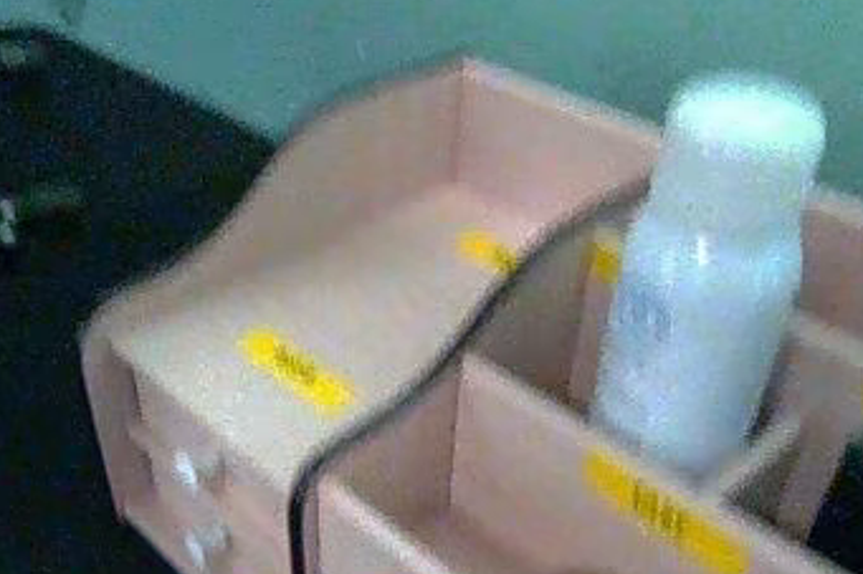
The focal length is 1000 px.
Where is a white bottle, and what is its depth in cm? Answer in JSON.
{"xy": [712, 266], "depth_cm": 23.6}
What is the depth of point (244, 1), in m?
0.635
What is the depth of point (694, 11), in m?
0.415
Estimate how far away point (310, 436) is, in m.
0.307
